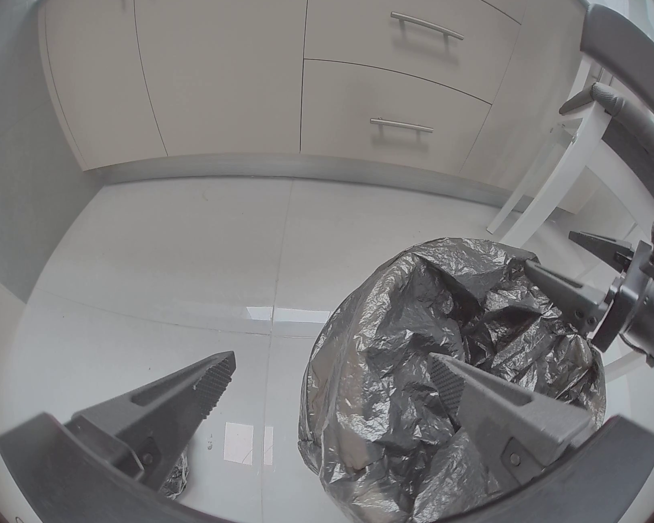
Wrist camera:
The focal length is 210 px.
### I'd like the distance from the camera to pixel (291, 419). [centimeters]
Somewhere near 26.4 cm.

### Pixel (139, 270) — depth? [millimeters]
Maybe 368 mm.

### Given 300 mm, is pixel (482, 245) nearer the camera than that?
yes

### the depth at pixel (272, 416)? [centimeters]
Roughly 26.4 cm from the viewpoint.

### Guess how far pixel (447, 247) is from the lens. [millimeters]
That's 142 mm.

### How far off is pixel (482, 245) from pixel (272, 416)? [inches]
Roughly 13.4 in in a straight line.

